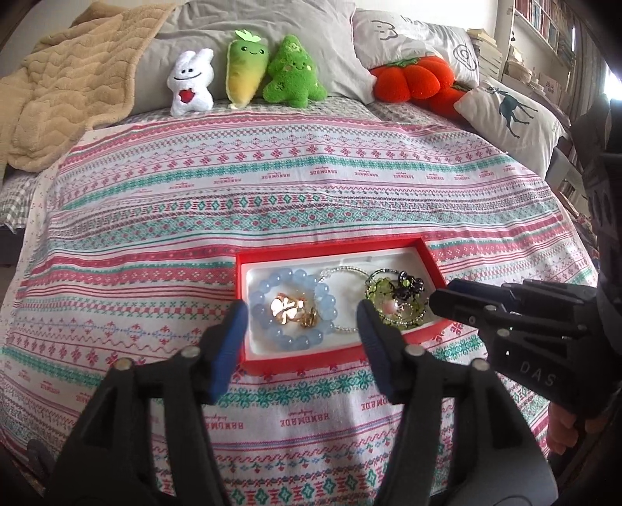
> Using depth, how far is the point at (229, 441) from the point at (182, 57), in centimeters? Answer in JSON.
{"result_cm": 72.6}
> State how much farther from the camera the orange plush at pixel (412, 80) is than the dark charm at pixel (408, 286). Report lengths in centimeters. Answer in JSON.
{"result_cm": 38.7}
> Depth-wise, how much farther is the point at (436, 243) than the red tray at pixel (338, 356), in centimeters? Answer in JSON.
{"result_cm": 11.4}
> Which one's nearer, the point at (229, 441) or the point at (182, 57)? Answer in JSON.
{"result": "point at (229, 441)"}
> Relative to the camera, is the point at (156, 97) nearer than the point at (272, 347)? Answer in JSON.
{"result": false}
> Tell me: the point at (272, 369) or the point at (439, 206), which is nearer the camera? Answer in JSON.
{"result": "point at (272, 369)"}
